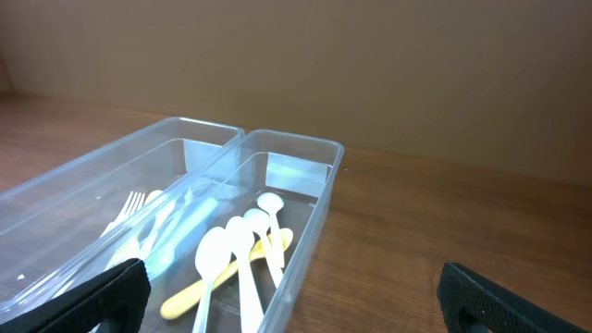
Which lies at the greater depth: the spot at (524, 25) or the spot at (108, 92)?
=> the spot at (108, 92)
Is the spot at (502, 129) nearer than 70 centimeters to the camera or not? True or false?
=> true
What's the camera's distance to the spot at (169, 76)? (in cm)
=> ~68.9 centimeters
Which of the spot at (115, 196) and the spot at (47, 98) is at the front, depth-wise?
=> the spot at (115, 196)
Estimate the distance between the camera and the spot at (152, 174). (in cm)
=> ~44.1 centimeters
Calculate the distance from the spot at (115, 196) to the spot at (169, 76). (in cm)
=> ~39.1 centimeters
